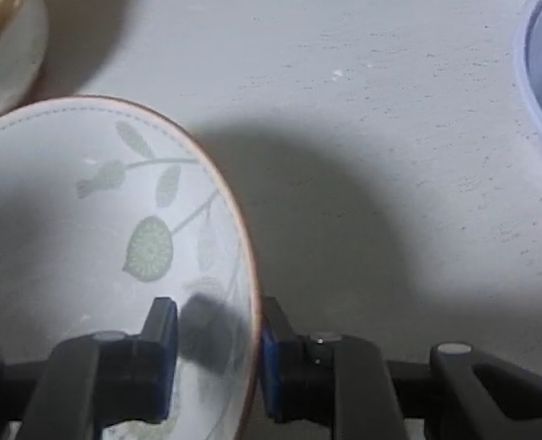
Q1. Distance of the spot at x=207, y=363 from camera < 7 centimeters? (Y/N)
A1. N

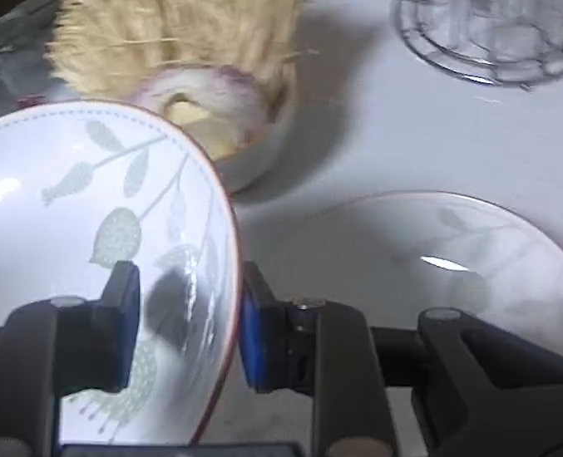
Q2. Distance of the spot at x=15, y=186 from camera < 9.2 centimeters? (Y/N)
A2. N

